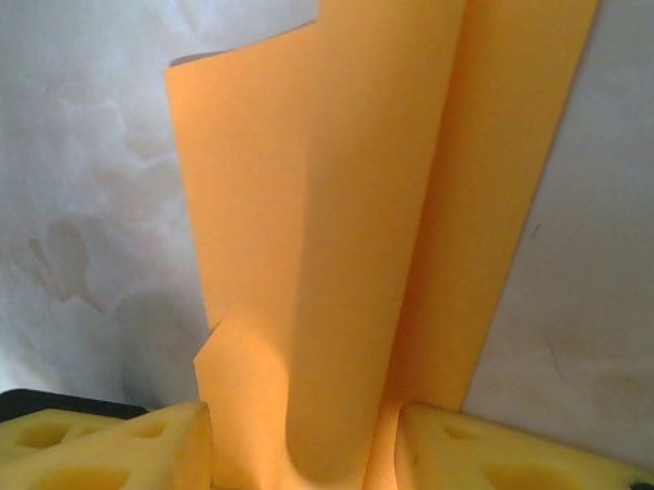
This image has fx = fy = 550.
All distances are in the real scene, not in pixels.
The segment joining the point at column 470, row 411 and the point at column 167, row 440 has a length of 5 cm.
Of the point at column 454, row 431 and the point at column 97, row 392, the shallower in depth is the point at column 454, row 431.
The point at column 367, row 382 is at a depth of 9 cm.
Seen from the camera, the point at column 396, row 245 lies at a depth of 8 cm.
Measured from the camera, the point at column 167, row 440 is 8 cm away.
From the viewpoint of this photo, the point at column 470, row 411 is 9 cm away.
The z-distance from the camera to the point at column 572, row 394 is 7 cm.
